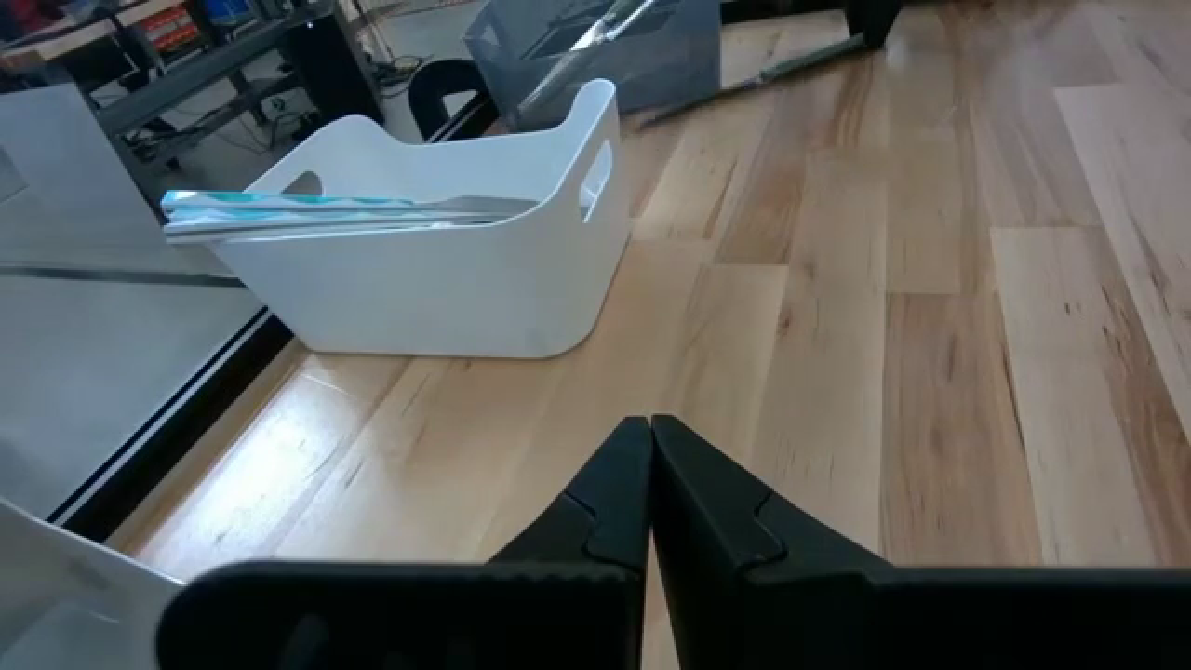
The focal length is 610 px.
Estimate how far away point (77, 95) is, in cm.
259.8
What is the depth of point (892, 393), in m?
0.228
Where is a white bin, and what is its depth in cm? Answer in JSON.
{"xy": [469, 289], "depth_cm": 26.2}
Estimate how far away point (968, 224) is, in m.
0.287
